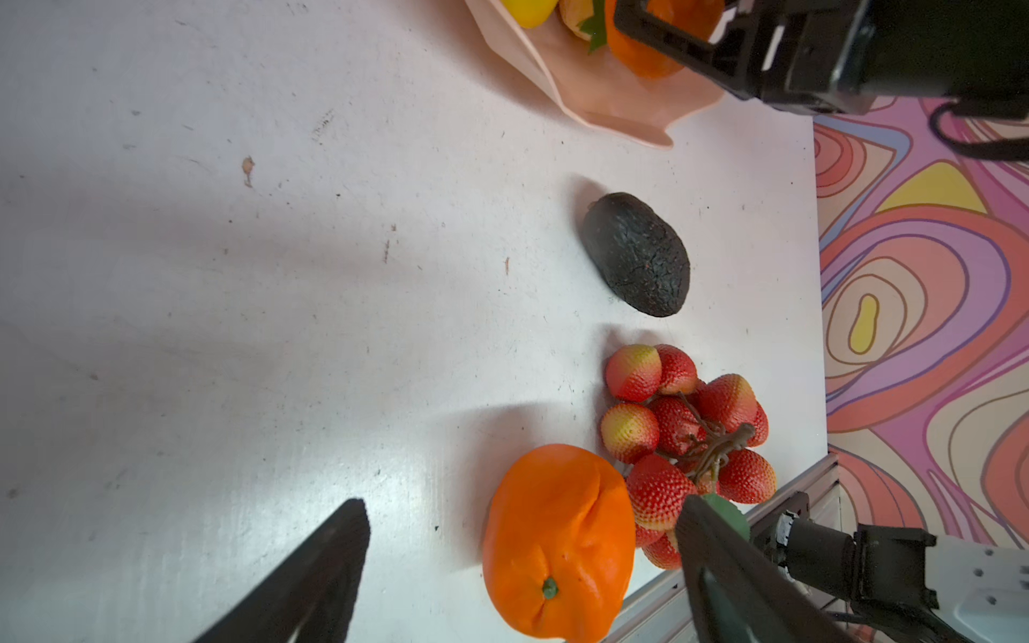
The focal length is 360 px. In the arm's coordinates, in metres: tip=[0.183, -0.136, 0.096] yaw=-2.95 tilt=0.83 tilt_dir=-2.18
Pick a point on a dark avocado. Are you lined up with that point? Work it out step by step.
Dark avocado: pixel (634, 246)
Going straight down, the gripper lands at: (390, 448)
Gap right in the picture ≈ 0.136 m
Gap up in the picture ≈ 0.102 m
Picture right, in the arm's axes = (cos(yaw), sin(yaw)) = (cos(-2.95), sin(-2.95)) = (-0.982, -0.190)
Picture up, in the arm's axes = (-sin(yaw), cos(yaw)) = (0.190, -0.982)
Move = gap right * picture right + gap up * picture up = 0.136 * (-0.982, -0.190) + 0.102 * (0.190, -0.982) = (-0.114, -0.126) m
Target = tip + move = (0.183, -0.136) + (-0.114, -0.126) = (0.069, -0.262) m
Distance to move = sqrt((-0.114)^2 + (-0.126)^2) = 0.170 m
Lined up (within 0.02 m)? 0.170 >= 0.02, so no
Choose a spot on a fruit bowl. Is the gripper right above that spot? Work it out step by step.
Fruit bowl: pixel (651, 101)
Going straight down, the gripper lands at: (390, 448)
Gap right in the picture ≈ 0.153 m
Gap up in the picture ≈ 0.194 m
Picture right, in the arm's axes = (cos(yaw), sin(yaw)) = (cos(-2.95), sin(-2.95)) = (-0.982, -0.190)
Picture up, in the arm's axes = (-sin(yaw), cos(yaw)) = (0.190, -0.982)
Move = gap right * picture right + gap up * picture up = 0.153 * (-0.982, -0.190) + 0.194 * (0.190, -0.982) = (-0.113, -0.220) m
Target = tip + move = (0.183, -0.136) + (-0.113, -0.220) = (0.070, -0.356) m
Distance to move = sqrt((-0.113)^2 + (-0.220)^2) = 0.247 m
Lined up (within 0.02 m)? 0.247 >= 0.02, so no
